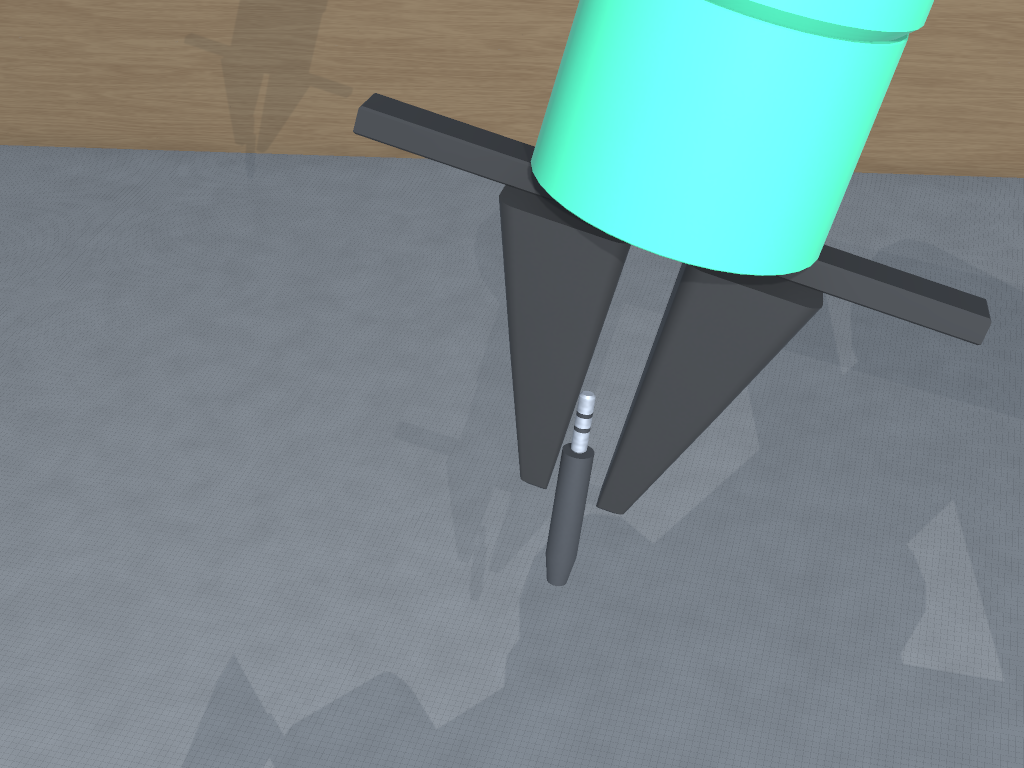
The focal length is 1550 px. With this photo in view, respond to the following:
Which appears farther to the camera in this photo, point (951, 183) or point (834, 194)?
point (951, 183)

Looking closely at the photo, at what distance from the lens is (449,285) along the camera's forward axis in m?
2.78

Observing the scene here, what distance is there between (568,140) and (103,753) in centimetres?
175.5

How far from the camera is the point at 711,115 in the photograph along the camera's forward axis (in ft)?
0.88

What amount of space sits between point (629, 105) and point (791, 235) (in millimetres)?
39

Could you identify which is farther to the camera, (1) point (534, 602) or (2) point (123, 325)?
(2) point (123, 325)

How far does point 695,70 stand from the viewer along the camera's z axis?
0.27 m

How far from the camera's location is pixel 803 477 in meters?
2.31

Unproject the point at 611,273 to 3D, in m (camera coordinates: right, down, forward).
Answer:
(0.019, -0.021, 0.302)

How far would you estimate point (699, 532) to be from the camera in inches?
87.02

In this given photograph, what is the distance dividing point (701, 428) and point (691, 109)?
0.07 meters

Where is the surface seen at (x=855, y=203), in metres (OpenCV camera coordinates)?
(0.663, -0.349, 3.003)

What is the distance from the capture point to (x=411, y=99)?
122.95 inches

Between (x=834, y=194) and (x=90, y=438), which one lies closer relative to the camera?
(x=834, y=194)

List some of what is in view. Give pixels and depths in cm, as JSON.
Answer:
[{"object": "plug", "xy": [570, 496], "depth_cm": 33.7}]

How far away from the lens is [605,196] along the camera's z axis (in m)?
0.28

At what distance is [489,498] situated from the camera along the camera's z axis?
228.2cm
